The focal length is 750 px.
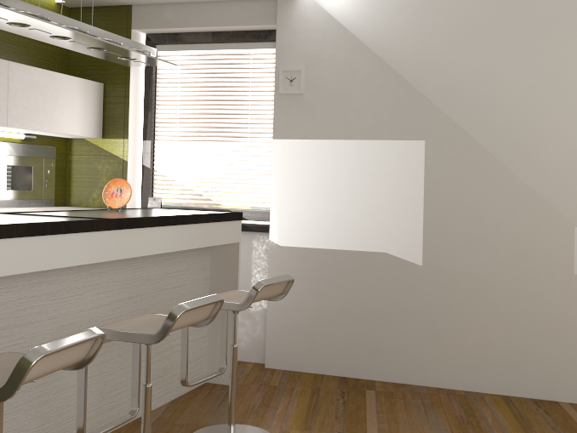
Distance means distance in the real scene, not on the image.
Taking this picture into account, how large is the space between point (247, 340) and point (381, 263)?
1219mm

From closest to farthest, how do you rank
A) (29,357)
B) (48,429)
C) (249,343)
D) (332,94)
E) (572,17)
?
(29,357) < (48,429) < (572,17) < (332,94) < (249,343)

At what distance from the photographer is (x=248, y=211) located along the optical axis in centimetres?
576

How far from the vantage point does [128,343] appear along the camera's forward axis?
4.11 meters

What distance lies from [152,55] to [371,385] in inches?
99.9

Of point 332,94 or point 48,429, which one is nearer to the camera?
point 48,429

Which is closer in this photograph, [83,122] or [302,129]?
[302,129]

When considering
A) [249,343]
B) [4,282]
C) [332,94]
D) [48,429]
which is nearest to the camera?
[4,282]

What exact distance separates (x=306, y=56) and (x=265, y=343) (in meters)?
2.10

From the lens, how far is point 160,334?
2855 millimetres

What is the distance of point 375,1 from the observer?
5.10 m

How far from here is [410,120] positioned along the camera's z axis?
198 inches

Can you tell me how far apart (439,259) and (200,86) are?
2326mm

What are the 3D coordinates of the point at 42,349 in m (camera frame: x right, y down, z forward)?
(-0.67, 0.36, 2.10)

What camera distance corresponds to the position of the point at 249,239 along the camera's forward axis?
5595 mm

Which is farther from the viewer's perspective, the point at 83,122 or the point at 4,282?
the point at 83,122

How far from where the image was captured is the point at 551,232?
15.5 ft

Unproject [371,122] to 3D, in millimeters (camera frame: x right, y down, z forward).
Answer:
(568, -640, 5132)

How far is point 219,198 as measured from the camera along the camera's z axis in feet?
19.3

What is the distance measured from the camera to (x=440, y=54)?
195 inches

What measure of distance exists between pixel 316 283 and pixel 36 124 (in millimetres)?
2218

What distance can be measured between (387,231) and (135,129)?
2.23 m

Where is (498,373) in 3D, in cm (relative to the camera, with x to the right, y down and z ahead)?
(137, 103, 488)
